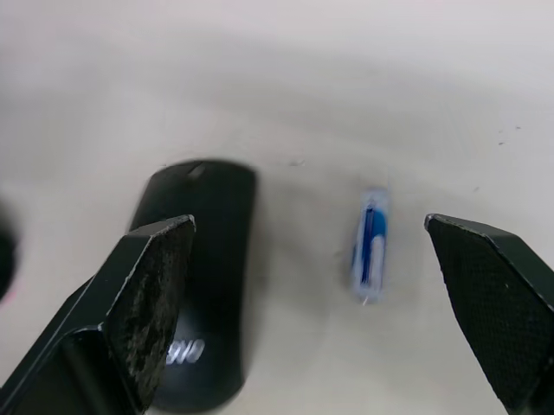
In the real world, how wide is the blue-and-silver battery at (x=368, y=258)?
The real-world width of the blue-and-silver battery at (x=368, y=258) is close to 1.2cm.
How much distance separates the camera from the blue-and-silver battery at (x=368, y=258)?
From the viewpoint of this photo, the blue-and-silver battery at (x=368, y=258) is 14.5cm away.
